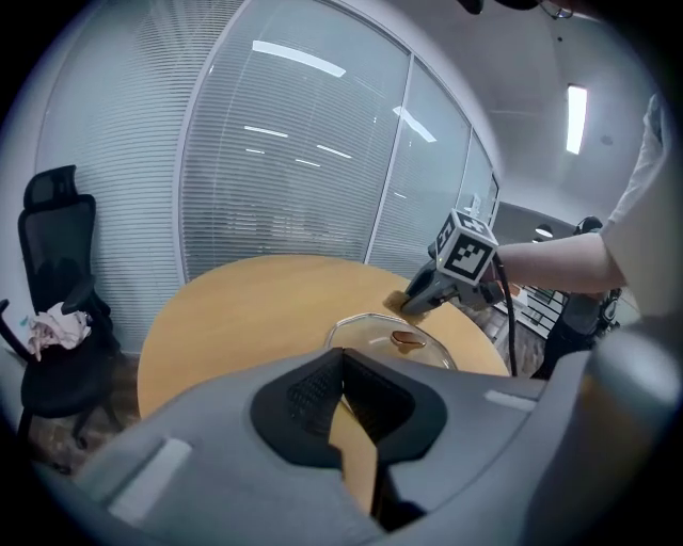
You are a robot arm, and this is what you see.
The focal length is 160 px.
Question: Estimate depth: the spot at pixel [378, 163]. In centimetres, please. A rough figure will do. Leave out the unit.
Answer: 89

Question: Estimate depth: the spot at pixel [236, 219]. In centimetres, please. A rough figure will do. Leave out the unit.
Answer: 66

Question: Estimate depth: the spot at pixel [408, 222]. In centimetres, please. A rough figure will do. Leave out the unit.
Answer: 121

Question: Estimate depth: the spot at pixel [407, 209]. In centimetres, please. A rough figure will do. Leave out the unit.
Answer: 115

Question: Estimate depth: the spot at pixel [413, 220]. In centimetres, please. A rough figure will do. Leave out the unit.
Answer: 123

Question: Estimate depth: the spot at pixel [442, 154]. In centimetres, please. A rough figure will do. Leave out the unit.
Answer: 110

